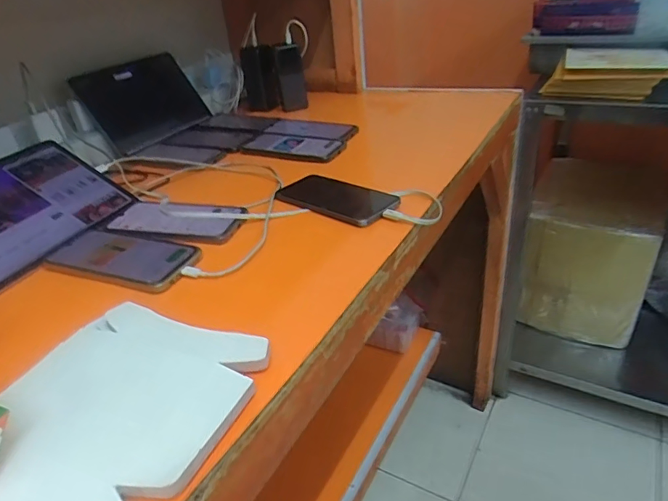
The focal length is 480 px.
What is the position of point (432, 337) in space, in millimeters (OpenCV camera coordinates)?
(260, 231, 1288)

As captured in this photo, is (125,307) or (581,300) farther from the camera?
(581,300)

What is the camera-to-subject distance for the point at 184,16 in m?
0.945

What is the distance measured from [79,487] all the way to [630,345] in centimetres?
128.4

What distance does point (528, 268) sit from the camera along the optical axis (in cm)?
124.7

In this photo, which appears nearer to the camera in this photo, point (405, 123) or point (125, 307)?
point (125, 307)

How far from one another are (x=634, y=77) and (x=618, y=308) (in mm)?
603

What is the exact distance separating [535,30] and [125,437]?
100.1 centimetres

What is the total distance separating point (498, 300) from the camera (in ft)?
3.929

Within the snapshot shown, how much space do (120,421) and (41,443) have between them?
0.163ft

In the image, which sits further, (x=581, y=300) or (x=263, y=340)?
(x=581, y=300)

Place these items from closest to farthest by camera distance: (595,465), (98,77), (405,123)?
(98,77) → (405,123) → (595,465)

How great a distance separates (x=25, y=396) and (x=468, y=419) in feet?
3.784

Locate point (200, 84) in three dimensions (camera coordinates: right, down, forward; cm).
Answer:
(-29.6, -36.8, 105.4)

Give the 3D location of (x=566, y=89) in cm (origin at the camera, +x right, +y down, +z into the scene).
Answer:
(41.8, -29.0, 88.1)

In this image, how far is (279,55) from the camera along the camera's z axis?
0.933 m

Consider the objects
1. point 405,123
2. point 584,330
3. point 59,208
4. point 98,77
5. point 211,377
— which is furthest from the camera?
point 584,330

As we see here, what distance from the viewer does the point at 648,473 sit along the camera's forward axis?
109.1 centimetres

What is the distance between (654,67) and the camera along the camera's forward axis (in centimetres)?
81.3

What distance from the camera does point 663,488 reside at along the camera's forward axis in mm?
1049

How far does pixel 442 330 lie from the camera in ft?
4.204

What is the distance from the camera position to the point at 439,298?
1.230 metres

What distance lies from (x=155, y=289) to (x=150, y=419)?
18.2cm
